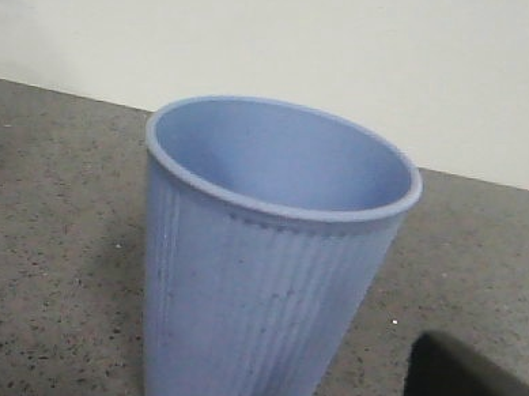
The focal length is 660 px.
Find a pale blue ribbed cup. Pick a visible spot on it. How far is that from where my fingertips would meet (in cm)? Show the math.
Where the fingertips would meet: pixel (177, 380), depth ≈ 11.7 cm
Pale blue ribbed cup: pixel (269, 282), depth ≈ 16.7 cm
Ahead = object depth - fingertip depth = 16.7 - 11.7 = 5.0 cm
Right of the fingertips ≈ 2.3 cm
Down from the fingertips ≈ -1.1 cm
Total distance = √(ahead² + right² + down²) = √(5.0² + 2.3² + (-1.1)²) = 5.6 cm
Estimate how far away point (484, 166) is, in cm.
46.3
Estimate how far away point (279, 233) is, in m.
0.159
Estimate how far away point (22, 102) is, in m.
0.464
